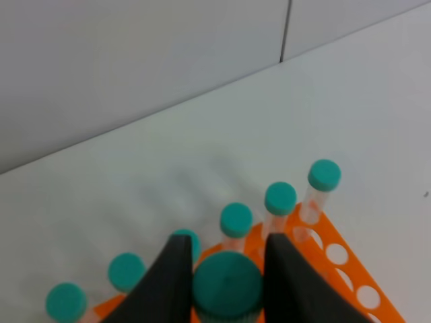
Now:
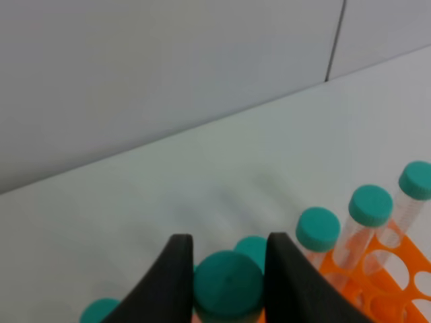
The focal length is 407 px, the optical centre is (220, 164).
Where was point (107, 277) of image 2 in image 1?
[76, 253]
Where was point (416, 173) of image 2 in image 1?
[318, 172]
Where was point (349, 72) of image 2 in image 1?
[301, 52]
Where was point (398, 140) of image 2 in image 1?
[337, 121]
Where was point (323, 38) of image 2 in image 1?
[273, 24]
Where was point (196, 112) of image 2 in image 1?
[156, 98]
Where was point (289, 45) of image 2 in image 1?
[240, 33]
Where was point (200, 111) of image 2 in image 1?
[159, 97]
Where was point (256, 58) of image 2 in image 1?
[209, 48]
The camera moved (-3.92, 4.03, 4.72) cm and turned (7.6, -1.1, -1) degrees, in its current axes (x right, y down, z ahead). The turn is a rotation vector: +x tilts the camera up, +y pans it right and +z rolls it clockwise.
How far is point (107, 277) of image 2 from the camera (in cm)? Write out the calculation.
In image 1: (76, 253)
Lens distortion: small
Without the rotation = (76, 253) rotated by (-7.6, 1.1, 1) degrees = (77, 308)
Disparity in y = 308 - 277 = 31 px
Pixels from centre = 308 - 164 = 144 px
Depth = (focal length · move down - pixels from centre · move ahead) / disparity = (407 · 4.03 - 144 · 4.72) / 31 = (1640.21 - 679.68) / 31 = 960.53 / 31 = 31.0 cm
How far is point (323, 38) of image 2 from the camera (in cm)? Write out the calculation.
In image 1: (273, 24)
Lens distortion: small
Without the rotation = (273, 24) rotated by (-7.6, 1.1, 1) degrees = (281, 83)
Disparity in y = 83 - 38 = 45 px
Pixels from centre = 83 - 164 = -81 px
Depth = (focal length · move down - pixels from centre · move ahead) / disparity = (407 · 4.03 - (-81) · 4.72) / 45 = (1640.21 - (-382.32)) / 45 = 2022.53 / 45 = 44.9 cm
